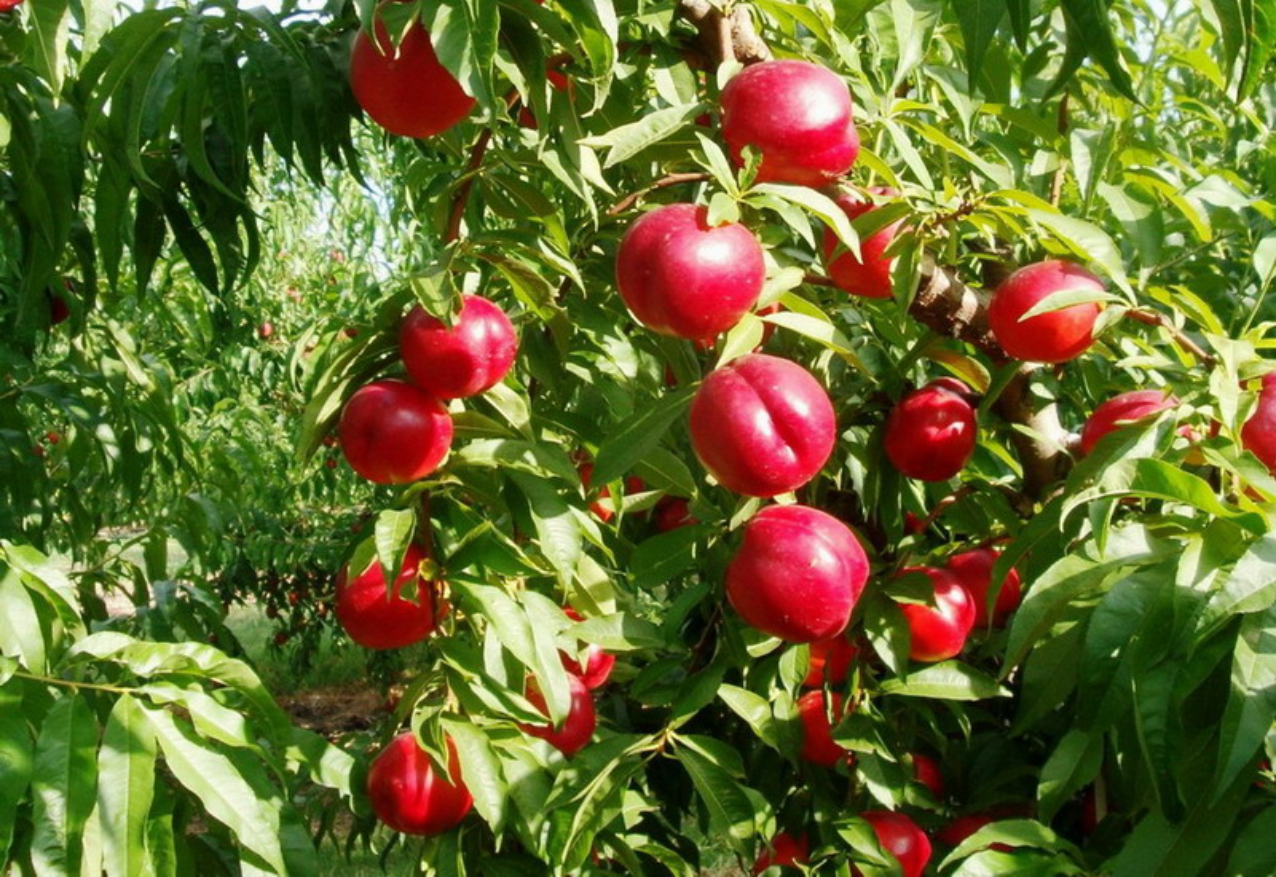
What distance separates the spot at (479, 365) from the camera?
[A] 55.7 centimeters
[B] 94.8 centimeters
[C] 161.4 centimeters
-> [B]
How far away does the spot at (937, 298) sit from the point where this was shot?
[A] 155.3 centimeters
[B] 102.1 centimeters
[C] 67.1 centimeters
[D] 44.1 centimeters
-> [B]
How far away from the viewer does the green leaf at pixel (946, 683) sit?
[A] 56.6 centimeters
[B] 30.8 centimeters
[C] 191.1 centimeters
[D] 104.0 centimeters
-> [D]
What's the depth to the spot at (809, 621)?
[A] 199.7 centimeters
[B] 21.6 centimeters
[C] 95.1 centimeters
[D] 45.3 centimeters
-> [C]
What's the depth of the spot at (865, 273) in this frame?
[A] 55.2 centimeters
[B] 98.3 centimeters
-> [B]
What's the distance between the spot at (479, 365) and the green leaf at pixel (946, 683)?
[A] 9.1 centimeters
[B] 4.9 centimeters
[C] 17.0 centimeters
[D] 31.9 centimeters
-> [D]
